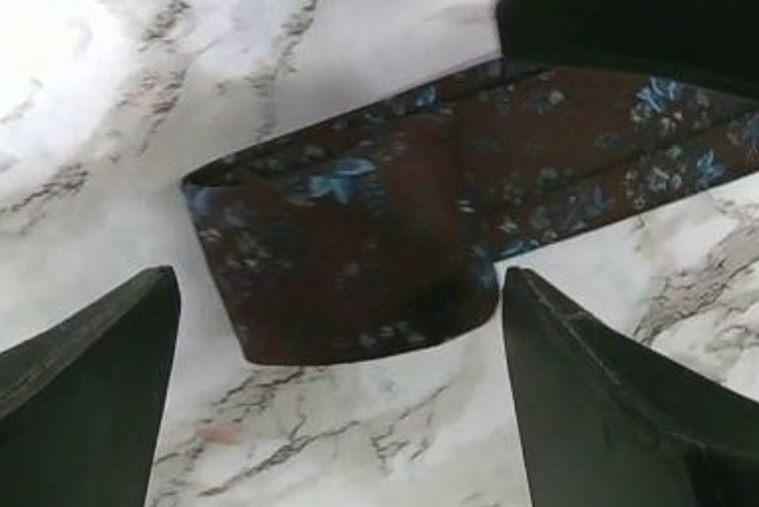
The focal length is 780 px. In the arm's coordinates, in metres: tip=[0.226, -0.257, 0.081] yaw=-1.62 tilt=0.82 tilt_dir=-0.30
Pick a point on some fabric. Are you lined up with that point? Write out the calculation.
Fabric: at (356, 231)
Where the gripper would land if lowered vertically: (308, 263)
Offset right in the picture: about 0.011 m
Offset up in the picture: about 0.008 m
Picture right, in the arm's axes = (cos(yaw), sin(yaw)) = (cos(-1.62), sin(-1.62)) = (-0.049, -0.999)
Picture up, in the arm's axes = (-sin(yaw), cos(yaw)) = (0.999, -0.049)
Move = offset right * picture right + offset up * picture up = 0.011 * (-0.049, -0.999) + 0.008 * (0.999, -0.049) = (0.007, -0.011) m
Goal = tip + move = (0.226, -0.257) + (0.007, -0.011) = (0.233, -0.268) m
Distance to move = sqrt(0.007^2 + (-0.011)^2) = 0.013 m
Lined up (within 0.02 m)? 0.013 < 0.02, so yes
